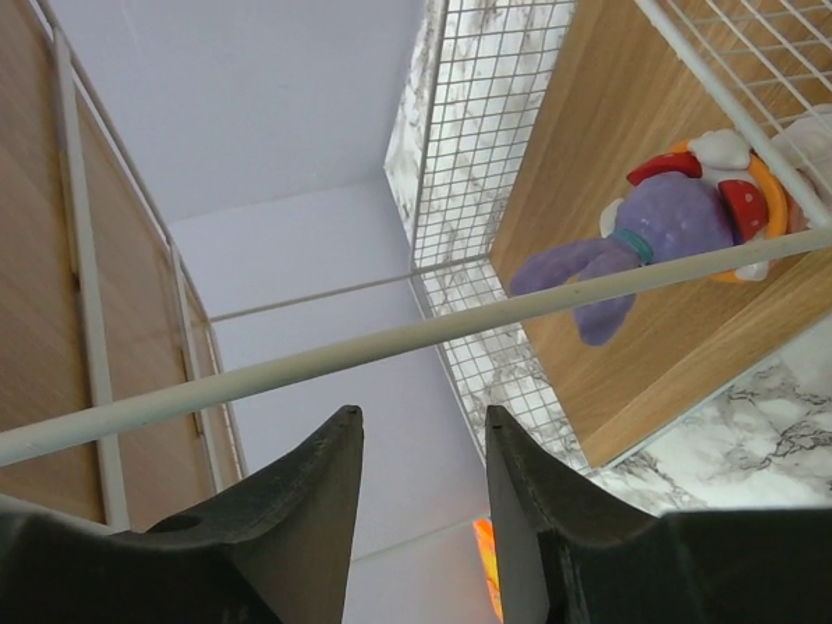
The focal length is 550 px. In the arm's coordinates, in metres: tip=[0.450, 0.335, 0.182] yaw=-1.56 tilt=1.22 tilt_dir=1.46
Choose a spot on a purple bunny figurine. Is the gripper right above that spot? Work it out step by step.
Purple bunny figurine: at (673, 216)
Going straight down, the gripper lands at: (427, 409)
Gap right in the image ≈ -0.014 m, ignoring height (the point only appears right of the landing spot because of the viewpoint)
Gap up in the image ≈ 0.035 m
Image right, in the arm's axes = (cos(yaw), sin(yaw)) = (cos(-1.56), sin(-1.56)) = (0.011, -1.000)
Image up, in the arm's axes = (-sin(yaw), cos(yaw)) = (1.000, 0.011)
Move = gap right × image right + gap up × image up = -0.014 × (0.011, -1.000) + 0.035 × (1.000, 0.011) = (0.035, 0.014) m
Goal = tip + move = (0.450, 0.335) + (0.035, 0.014) = (0.485, 0.349) m
Length of the move = √(0.035² + 0.014²) = 0.038 m
Lined up (within 0.02 m)? 0.038 ≥ 0.02, so no
